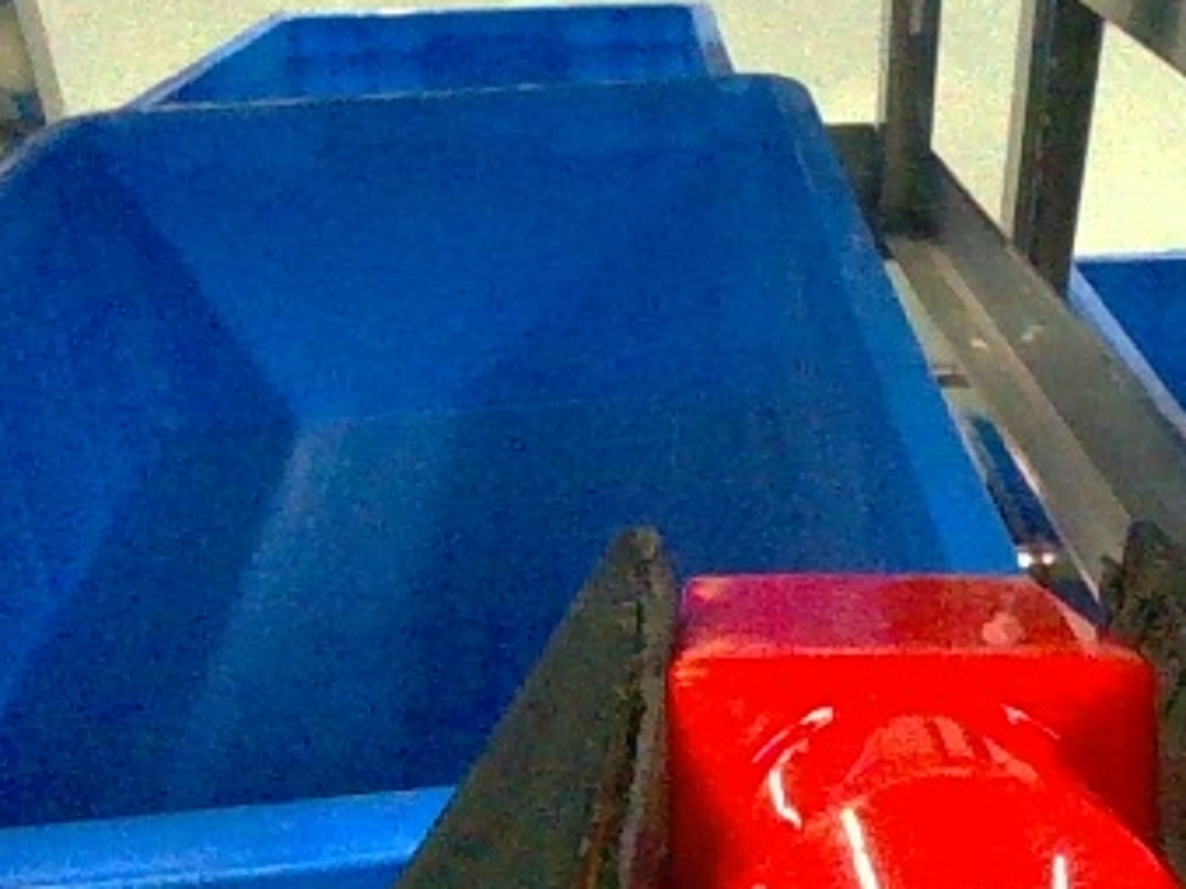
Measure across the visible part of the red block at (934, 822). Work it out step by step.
Physical span ~ 2.7 cm
Edge pixels: (669, 822), (1156, 822)
Apparent span = 1156 - 669 = 487 px
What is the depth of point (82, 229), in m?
0.59
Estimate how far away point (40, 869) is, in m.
0.23
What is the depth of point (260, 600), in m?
0.56
